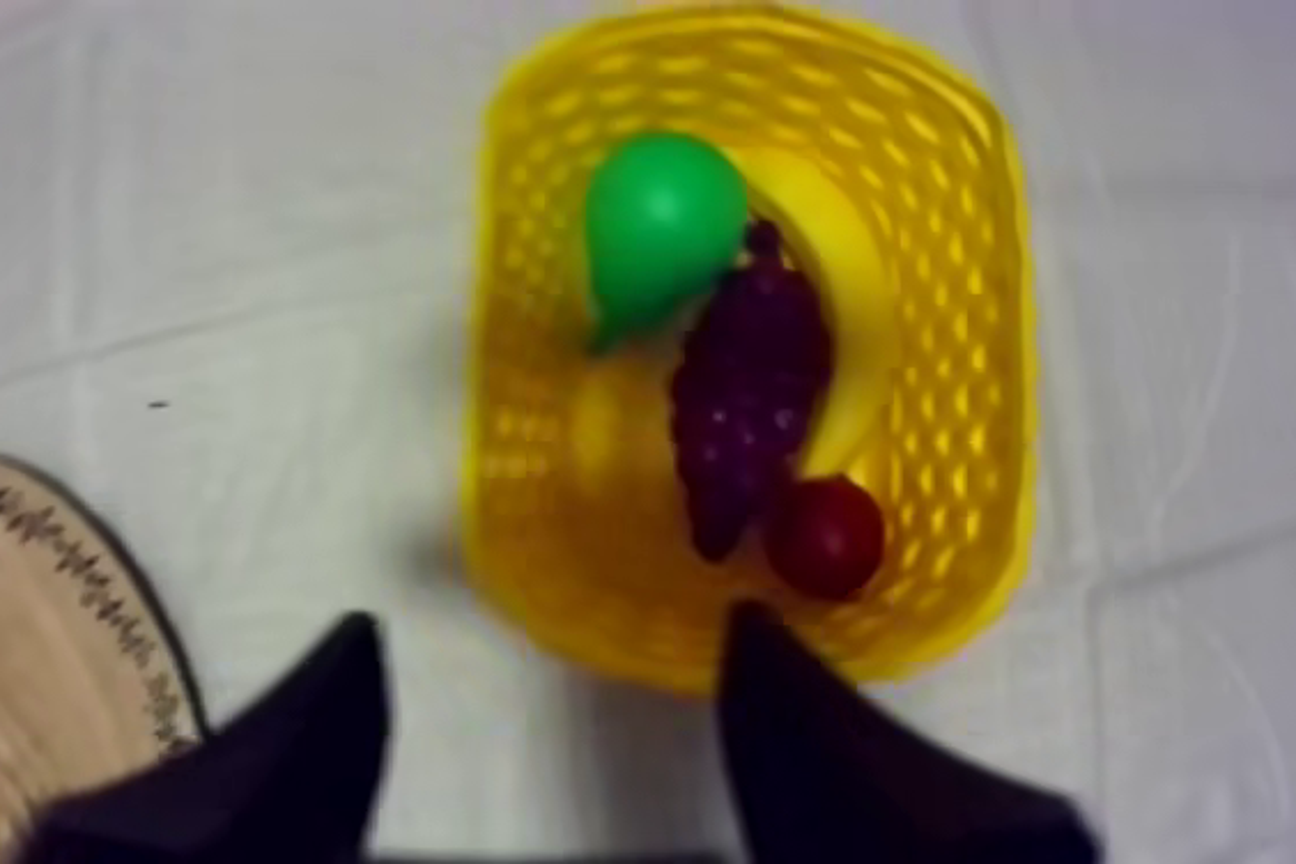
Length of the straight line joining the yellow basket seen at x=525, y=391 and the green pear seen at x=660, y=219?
About 7.6 cm, straight-line.

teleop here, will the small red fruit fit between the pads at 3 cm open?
Nope.

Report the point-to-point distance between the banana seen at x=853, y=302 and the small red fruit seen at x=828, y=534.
That's roughly 8.9 cm.

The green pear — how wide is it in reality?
About 5.7 cm.

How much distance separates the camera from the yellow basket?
The yellow basket sits about 30.1 cm away.

